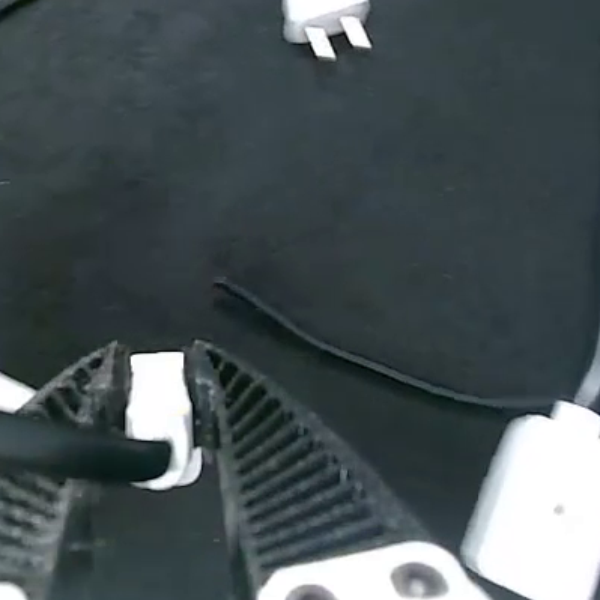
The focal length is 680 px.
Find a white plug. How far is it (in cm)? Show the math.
Pixel: (546, 518)
Opposite edges: (520, 593), (583, 408)
Size in pixels = √((583 − 520)² + (593 − 408)²) = 195 px
Physical size ≈ 5.6 cm
Depth = focal length × physical size ÷ size in pixels = 680 × 5.6 ÷ 195 = 19.5 cm
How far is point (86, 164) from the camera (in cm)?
23.1
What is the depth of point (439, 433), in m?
0.213
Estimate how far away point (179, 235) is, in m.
0.226
